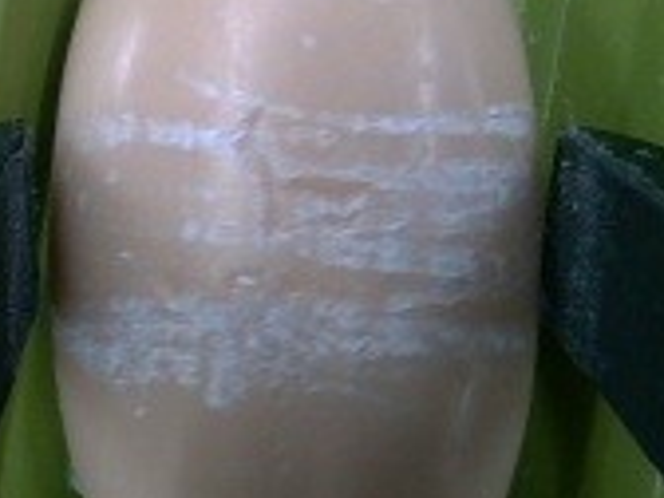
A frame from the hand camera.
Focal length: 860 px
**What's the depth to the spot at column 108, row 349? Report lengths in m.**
0.083 metres.

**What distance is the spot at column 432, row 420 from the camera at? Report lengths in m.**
0.084 metres.

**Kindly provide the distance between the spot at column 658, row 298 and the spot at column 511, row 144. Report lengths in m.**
0.019 metres.

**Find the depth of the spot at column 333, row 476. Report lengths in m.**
0.084 metres.

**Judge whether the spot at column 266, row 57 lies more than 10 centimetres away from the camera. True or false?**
False.

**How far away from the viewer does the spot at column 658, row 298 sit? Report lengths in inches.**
3.1 inches.

